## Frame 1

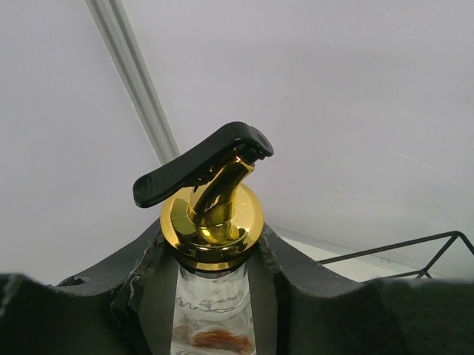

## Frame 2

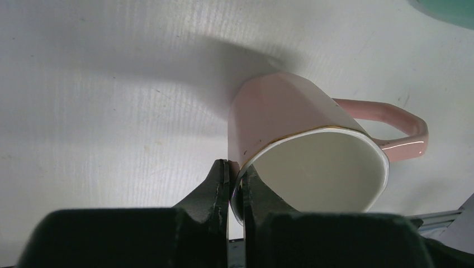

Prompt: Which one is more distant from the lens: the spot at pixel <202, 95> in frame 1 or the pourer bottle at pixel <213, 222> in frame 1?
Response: The spot at pixel <202, 95> in frame 1.

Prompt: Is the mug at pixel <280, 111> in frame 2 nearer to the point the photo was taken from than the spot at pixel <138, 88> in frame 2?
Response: Yes.

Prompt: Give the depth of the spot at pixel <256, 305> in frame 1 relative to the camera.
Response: Around 110mm.

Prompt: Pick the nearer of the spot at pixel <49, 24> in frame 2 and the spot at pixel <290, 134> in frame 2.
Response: The spot at pixel <290, 134> in frame 2.

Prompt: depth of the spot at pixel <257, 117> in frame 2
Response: Around 131mm.

